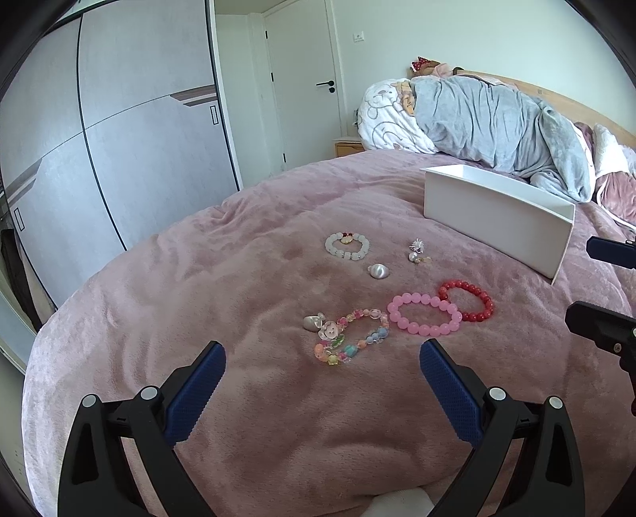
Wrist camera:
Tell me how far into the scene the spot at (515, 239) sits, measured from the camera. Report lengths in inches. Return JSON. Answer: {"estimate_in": 11.3}
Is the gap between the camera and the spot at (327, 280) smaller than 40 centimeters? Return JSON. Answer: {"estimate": true}
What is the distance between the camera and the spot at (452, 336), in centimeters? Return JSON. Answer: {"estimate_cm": 21.6}
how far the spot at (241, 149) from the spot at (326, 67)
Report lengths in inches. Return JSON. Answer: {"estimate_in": 44.8}
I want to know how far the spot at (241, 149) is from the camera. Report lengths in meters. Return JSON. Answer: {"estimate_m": 2.084}
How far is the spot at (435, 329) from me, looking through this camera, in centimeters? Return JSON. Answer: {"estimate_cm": 22.7}
